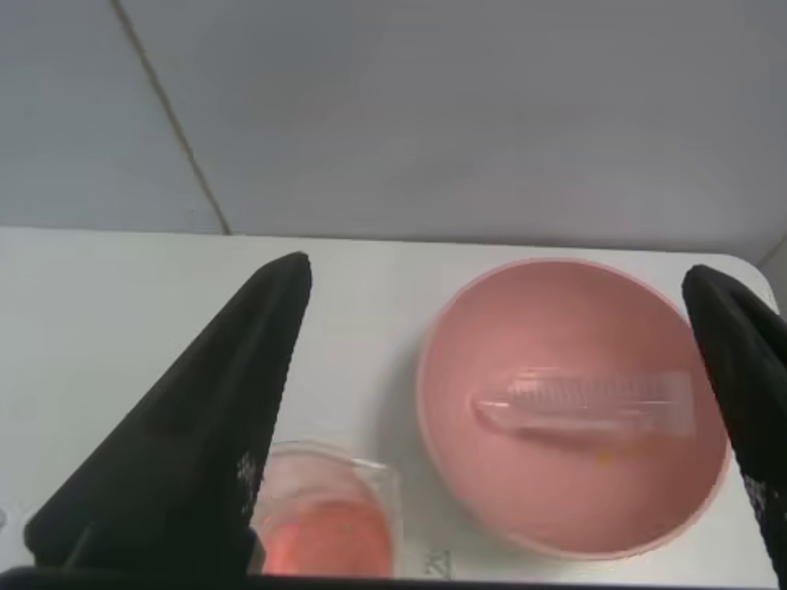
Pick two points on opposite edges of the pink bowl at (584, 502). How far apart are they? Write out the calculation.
True size ≈ 14.6 cm
Edges: (514, 264), (618, 556)
Apparent size = sqrt((618 - 514)^2 + (556 - 264)^2) = 310 px
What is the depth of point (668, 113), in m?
0.286
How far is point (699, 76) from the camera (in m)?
0.266
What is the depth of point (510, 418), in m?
0.304
